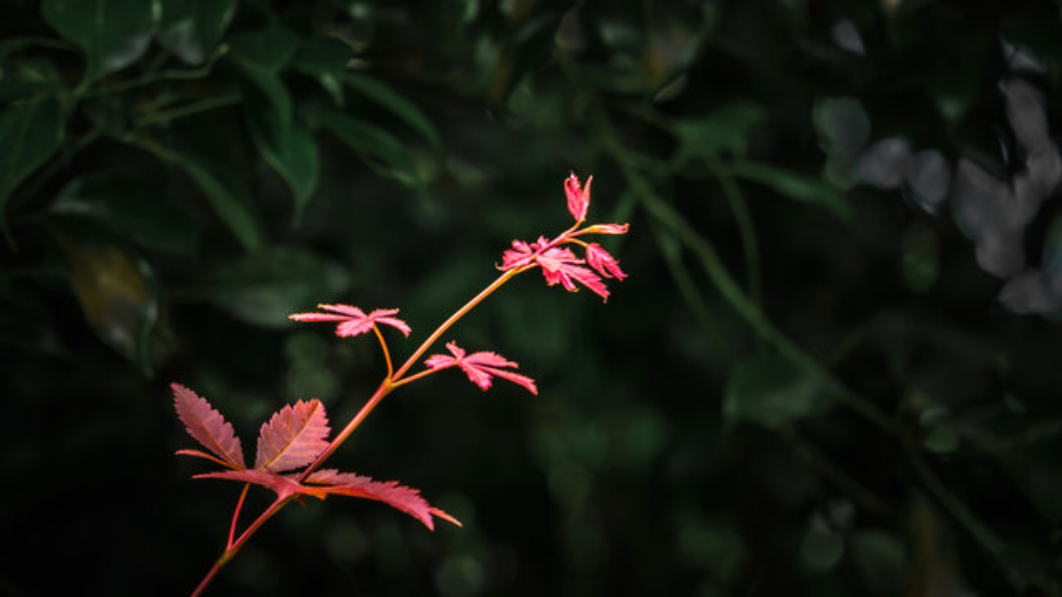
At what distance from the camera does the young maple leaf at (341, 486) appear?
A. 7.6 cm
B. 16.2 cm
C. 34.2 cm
C

